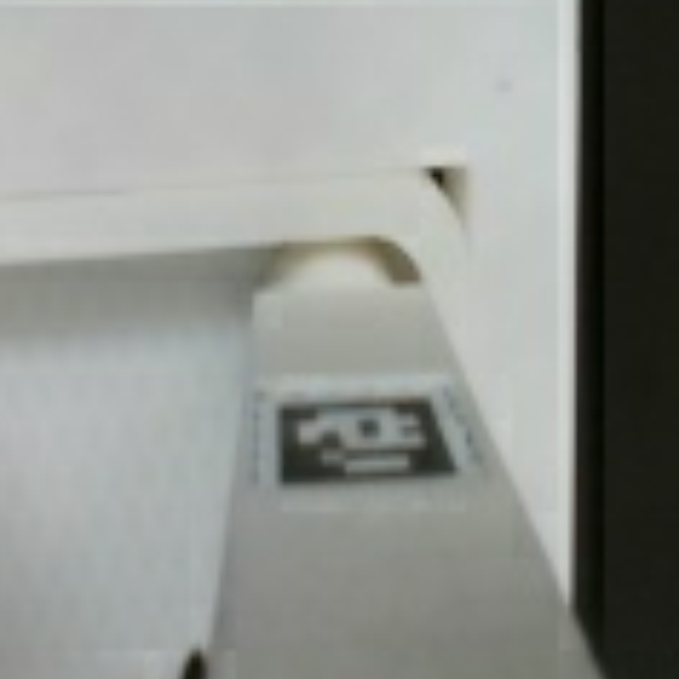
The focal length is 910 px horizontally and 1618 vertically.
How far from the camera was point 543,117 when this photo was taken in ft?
0.551

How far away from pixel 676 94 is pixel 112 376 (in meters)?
0.127

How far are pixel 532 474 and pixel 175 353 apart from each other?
77 millimetres

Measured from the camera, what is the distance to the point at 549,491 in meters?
0.178

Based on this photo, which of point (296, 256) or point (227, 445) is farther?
point (227, 445)

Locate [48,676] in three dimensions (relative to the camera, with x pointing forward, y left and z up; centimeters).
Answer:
(20.6, 6.5, -4.2)

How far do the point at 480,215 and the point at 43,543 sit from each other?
10.4 cm

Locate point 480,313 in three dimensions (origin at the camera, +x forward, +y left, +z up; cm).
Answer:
(17.3, -2.7, 0.3)

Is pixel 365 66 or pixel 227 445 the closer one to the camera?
pixel 365 66

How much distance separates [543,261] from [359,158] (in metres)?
0.037

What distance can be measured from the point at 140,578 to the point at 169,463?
0.016m

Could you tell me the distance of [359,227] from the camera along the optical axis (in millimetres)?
169

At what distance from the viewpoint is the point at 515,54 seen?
0.166 m

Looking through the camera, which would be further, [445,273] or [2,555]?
[2,555]

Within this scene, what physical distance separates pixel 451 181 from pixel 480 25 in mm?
17

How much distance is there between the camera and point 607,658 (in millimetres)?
216

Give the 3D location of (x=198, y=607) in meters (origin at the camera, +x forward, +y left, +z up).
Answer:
(0.206, 0.032, -0.034)

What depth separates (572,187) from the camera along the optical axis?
0.560 ft

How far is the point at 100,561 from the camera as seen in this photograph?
0.664 feet

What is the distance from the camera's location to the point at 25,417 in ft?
0.645

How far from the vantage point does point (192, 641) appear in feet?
0.679
